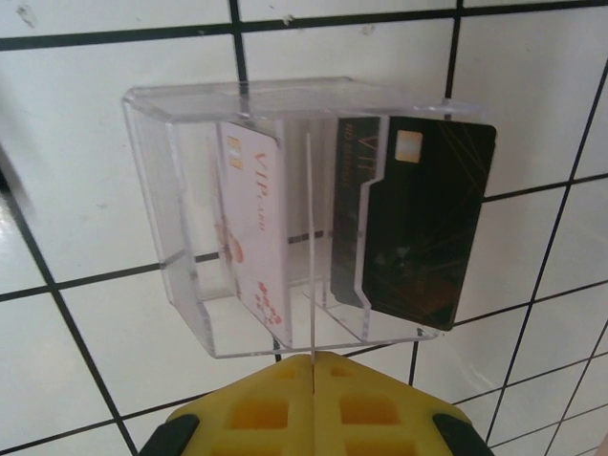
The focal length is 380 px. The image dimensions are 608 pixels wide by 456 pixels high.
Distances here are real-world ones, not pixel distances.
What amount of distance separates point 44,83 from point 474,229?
6.58 inches

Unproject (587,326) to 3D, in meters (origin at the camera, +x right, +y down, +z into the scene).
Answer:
(0.251, 0.087, 0.331)

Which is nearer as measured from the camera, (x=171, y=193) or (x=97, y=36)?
(x=97, y=36)

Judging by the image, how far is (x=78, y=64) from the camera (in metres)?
0.14

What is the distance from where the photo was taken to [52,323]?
7.13 inches

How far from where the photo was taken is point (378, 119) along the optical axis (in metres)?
0.13

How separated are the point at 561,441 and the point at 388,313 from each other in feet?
1.41

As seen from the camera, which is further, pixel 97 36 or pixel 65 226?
pixel 65 226

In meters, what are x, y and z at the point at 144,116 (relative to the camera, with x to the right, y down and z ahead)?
(-0.060, -0.042, 0.141)

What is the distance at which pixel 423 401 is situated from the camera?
0.07 meters

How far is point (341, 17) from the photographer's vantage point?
0.513 feet

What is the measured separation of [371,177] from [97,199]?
0.12m

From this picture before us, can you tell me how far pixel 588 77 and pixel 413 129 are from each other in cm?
14.8

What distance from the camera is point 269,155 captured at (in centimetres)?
12.2

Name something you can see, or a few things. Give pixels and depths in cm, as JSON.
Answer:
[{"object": "pinkish-white card", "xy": [255, 228], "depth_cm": 14.5}, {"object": "black card", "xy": [419, 228], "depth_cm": 14.6}]

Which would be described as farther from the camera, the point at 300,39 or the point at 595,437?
the point at 595,437

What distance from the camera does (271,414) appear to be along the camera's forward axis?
7.0 cm

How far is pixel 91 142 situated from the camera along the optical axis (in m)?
0.15
